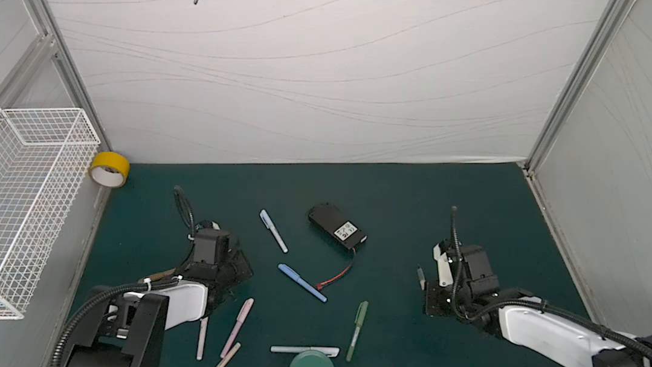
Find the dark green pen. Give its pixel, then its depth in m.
(359, 316), 0.942 m
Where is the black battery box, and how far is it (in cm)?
(343, 231), 107.4 cm
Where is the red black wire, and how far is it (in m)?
(319, 286), 0.994 m
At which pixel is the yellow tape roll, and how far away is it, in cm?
(106, 171), 121.9 cm
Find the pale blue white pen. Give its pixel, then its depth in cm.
(332, 352), 89.5 cm
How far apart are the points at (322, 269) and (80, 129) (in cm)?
57.4
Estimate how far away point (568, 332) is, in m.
0.542
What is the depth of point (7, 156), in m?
0.788
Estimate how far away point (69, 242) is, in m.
1.089
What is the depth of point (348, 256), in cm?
104.4
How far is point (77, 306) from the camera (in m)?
0.971
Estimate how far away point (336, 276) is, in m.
1.011
